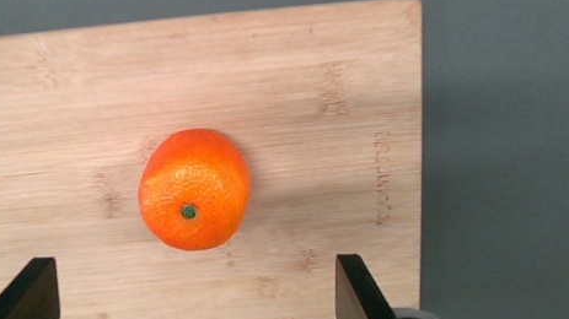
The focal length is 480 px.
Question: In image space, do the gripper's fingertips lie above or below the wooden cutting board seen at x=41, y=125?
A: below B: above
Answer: A: below

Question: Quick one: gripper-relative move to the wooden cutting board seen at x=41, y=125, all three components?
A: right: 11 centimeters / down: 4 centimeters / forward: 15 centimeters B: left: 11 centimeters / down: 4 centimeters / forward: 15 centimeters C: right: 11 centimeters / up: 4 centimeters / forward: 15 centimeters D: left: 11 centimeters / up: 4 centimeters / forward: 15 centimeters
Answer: D: left: 11 centimeters / up: 4 centimeters / forward: 15 centimeters

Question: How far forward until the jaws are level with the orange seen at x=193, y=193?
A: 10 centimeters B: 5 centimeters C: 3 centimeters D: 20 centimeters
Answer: A: 10 centimeters

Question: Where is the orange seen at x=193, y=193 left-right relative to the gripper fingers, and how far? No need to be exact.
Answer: Left: 1 centimeter

